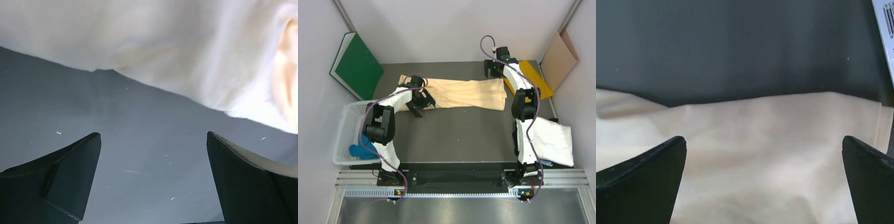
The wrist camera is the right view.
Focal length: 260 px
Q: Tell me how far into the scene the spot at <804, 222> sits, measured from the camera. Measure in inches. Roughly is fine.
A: ~9 in.
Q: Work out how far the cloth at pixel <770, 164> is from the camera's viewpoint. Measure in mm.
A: ~209 mm.
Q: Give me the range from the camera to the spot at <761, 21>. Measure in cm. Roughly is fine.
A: ~18 cm.
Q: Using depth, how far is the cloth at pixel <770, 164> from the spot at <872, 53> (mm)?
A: ~113 mm.
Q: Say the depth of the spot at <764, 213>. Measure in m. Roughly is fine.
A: ~0.22 m.
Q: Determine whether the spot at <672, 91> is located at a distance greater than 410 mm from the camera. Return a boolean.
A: False
